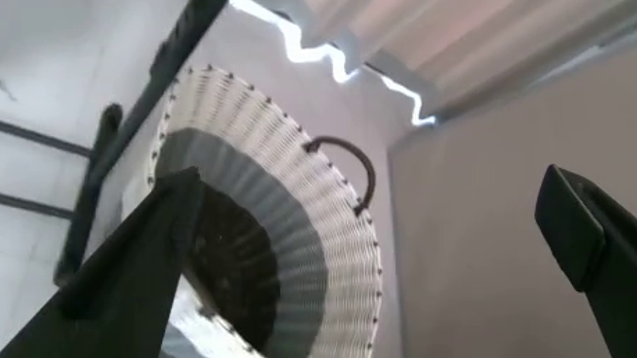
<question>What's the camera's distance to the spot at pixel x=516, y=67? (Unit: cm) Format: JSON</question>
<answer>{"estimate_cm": 146.3}</answer>
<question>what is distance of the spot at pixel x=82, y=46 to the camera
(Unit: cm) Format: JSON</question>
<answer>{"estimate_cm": 105.4}</answer>
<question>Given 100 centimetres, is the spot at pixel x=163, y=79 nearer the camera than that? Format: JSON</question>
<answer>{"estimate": true}</answer>
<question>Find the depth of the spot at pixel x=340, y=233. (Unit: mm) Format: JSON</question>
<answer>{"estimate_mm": 798}</answer>
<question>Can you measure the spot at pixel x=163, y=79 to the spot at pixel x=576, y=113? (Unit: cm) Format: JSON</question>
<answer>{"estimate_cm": 100.1}</answer>
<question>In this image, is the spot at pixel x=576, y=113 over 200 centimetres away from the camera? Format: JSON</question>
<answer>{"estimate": false}</answer>
